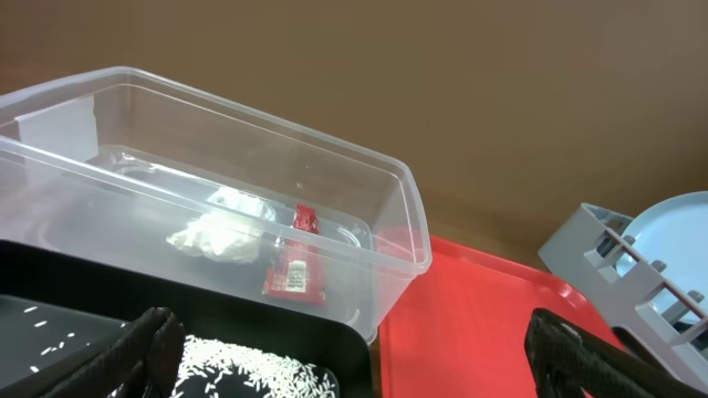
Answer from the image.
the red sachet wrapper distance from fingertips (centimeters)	17.4
